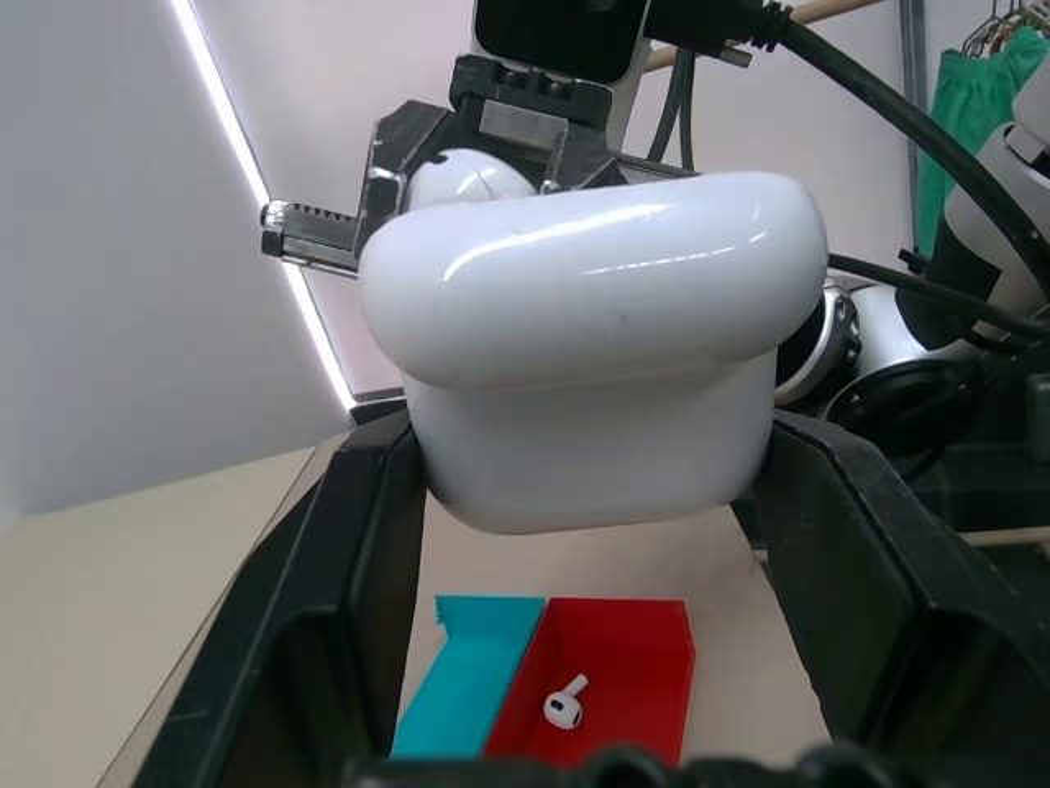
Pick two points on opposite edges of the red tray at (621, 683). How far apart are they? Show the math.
True span ≈ 8.3 cm
Edges: (513, 679), (689, 686)
Span in the image = √((689 - 513)² + (686 - 679)²) = 176 px
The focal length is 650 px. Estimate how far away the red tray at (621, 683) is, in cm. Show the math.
Depth = focal length · true span / span in the image = 650 · 8.3 / 176 = 30.7 cm
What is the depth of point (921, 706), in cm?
6.4
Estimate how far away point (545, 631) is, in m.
0.330
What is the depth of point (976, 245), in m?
0.253
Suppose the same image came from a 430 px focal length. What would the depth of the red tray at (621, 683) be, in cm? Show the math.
Depth = focal length · true span / span in the image = 430 · 8.3 / 176 = 20.3 cm
